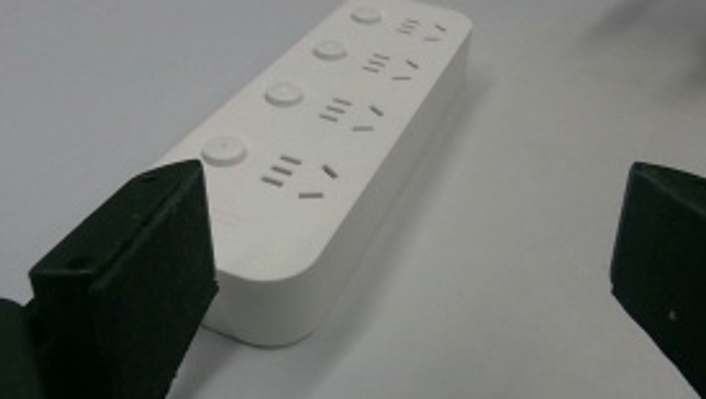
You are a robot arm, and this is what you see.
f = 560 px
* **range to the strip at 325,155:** 19.5 centimetres
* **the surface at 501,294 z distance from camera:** 18.8 centimetres
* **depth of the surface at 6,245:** 20.0 centimetres
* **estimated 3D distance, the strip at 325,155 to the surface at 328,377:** 7.5 centimetres
